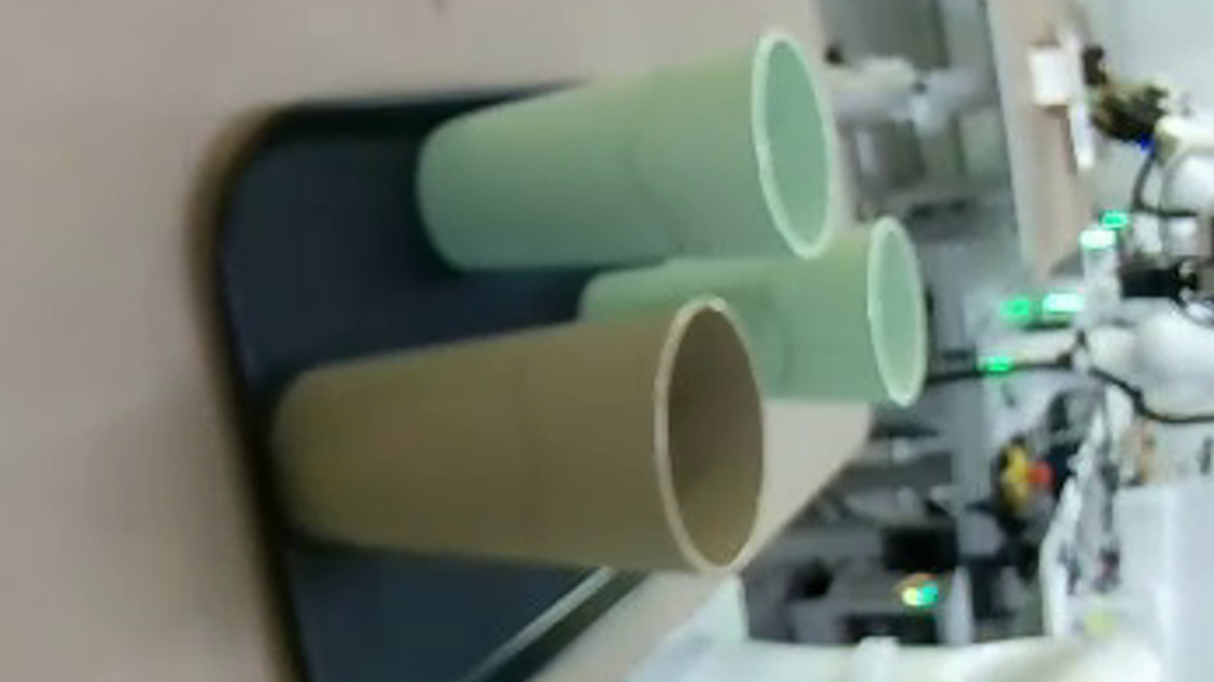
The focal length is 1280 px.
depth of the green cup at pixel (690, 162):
46.2 centimetres
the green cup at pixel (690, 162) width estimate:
7.0 centimetres
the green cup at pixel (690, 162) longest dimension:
17.3 centimetres
